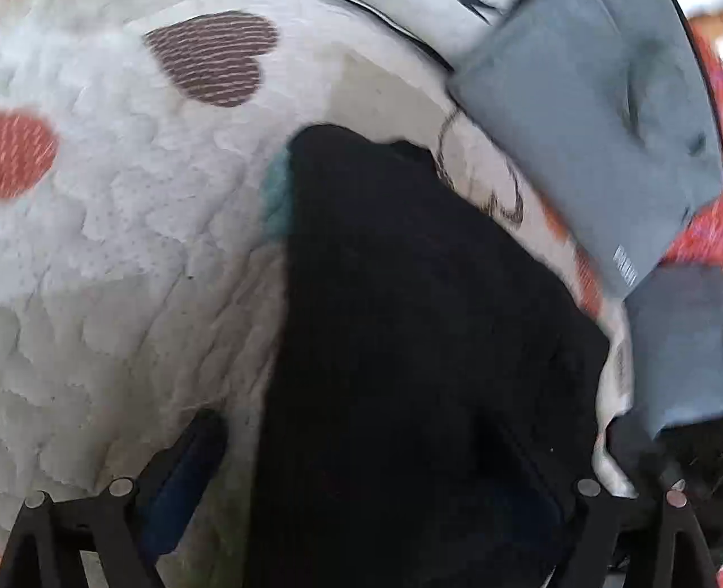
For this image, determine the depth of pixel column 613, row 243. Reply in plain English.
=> I'd say 33.2 cm.
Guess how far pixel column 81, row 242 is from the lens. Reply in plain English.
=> I'd say 9.1 cm.
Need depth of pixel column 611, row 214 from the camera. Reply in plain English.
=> It's 30.9 cm away.
